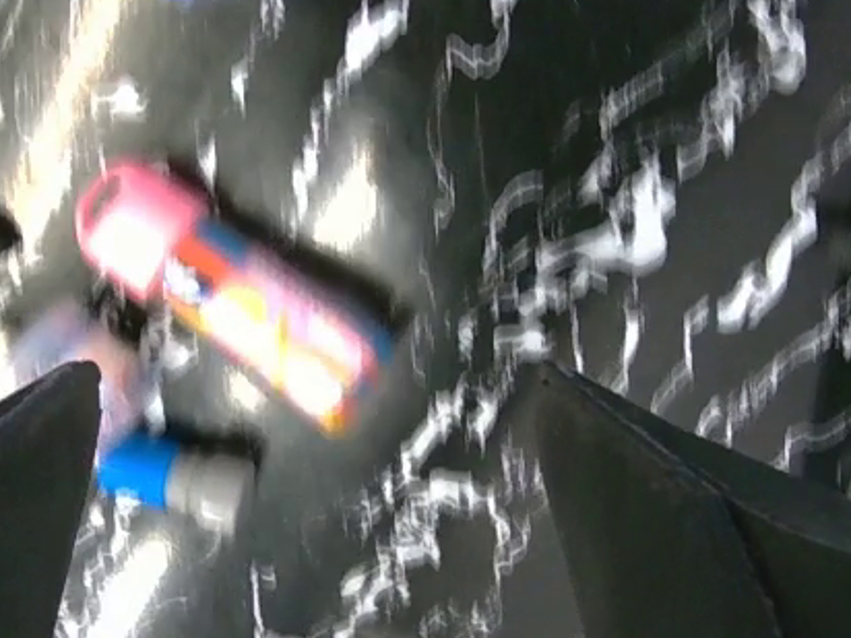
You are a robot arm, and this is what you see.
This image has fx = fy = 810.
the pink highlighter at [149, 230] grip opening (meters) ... 0.04
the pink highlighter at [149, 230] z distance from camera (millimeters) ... 298
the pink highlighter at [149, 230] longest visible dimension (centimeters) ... 13
